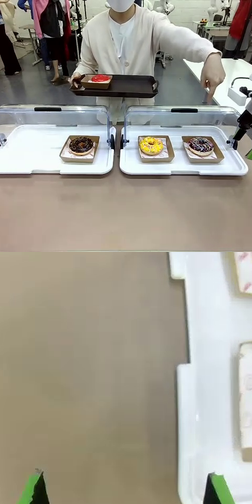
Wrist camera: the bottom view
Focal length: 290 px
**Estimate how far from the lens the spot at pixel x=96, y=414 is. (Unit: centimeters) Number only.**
33.3

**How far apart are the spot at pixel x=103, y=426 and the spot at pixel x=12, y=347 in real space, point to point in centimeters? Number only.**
14.9

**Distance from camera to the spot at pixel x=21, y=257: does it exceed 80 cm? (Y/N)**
N

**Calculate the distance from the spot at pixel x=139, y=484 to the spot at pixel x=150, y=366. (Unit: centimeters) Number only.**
14.1

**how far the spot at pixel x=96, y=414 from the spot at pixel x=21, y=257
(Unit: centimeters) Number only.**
23.0

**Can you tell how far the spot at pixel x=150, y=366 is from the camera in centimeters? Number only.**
33.4

